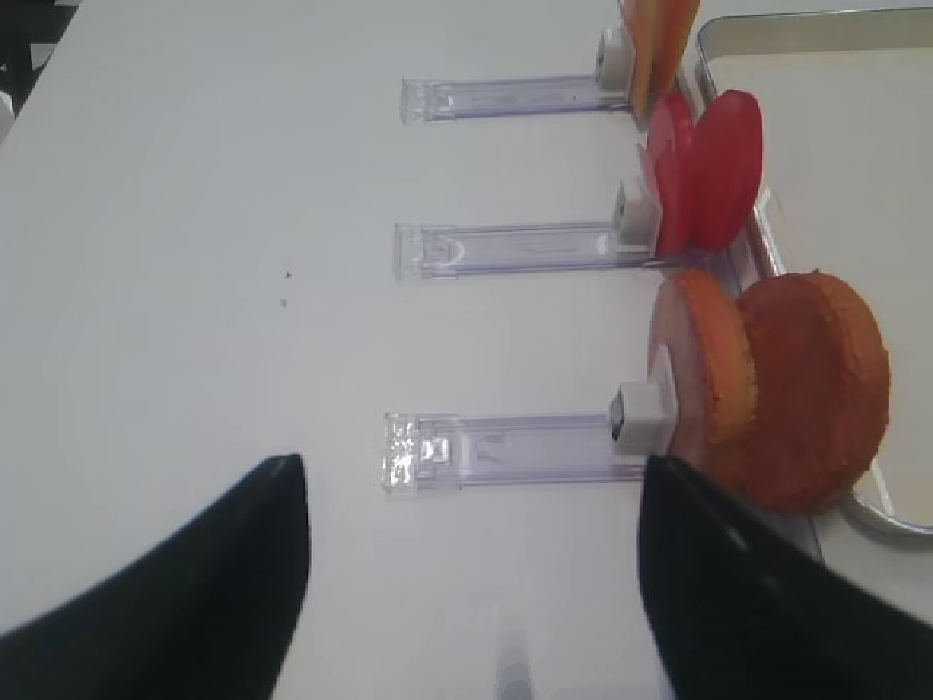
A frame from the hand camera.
1. What lateral offset do the fingertips have to make up to be aligned with the bun halves near [796, 388], in metres? Leave out the unit. Count right as positive.
+0.128
2. Would the hand remain short of the bun halves near [796, 388] following a 0.3 m forward move along its axis? (yes/no)
no
